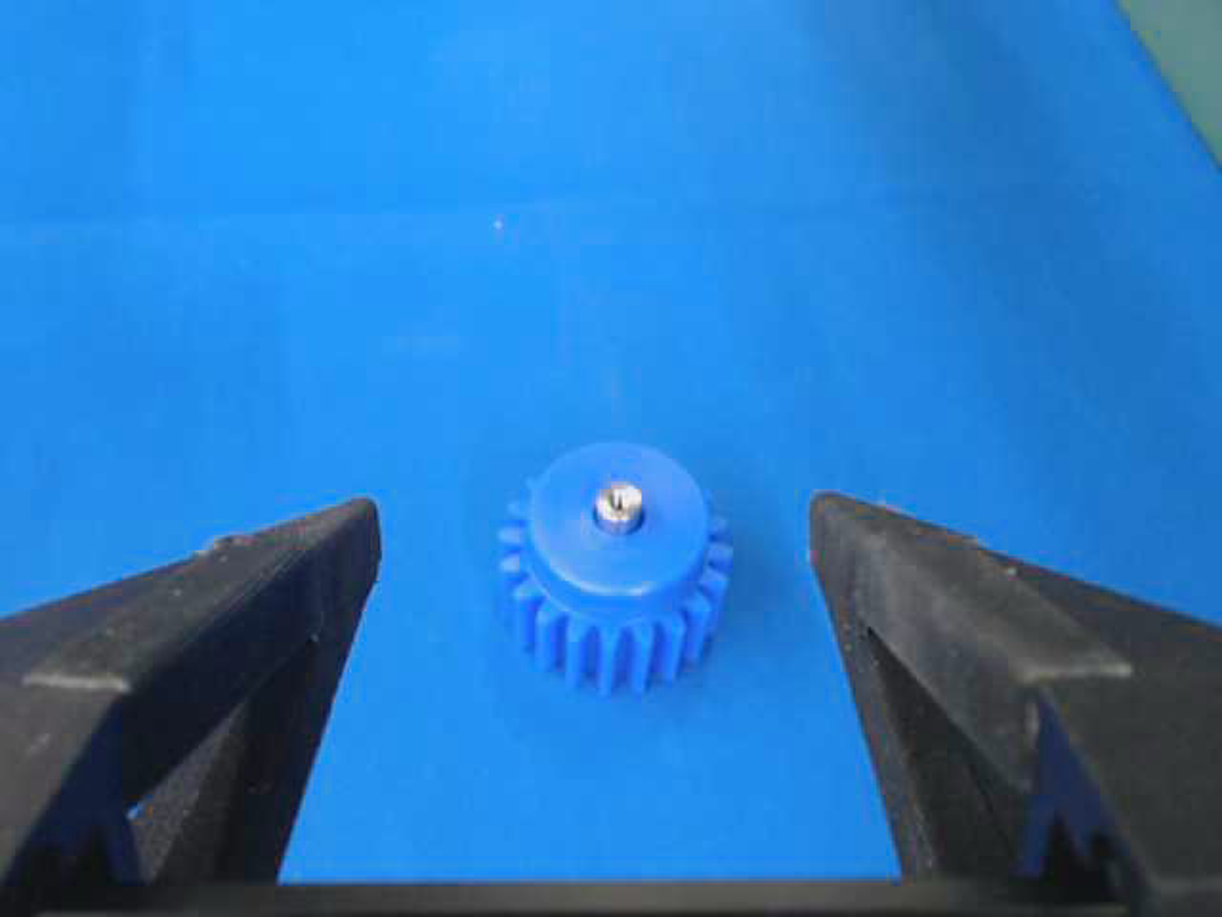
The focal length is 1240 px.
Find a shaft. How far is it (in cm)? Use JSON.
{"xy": [617, 501], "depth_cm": 33.1}
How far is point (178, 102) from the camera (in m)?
0.484
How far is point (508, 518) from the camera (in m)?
0.349
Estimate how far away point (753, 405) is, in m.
0.410
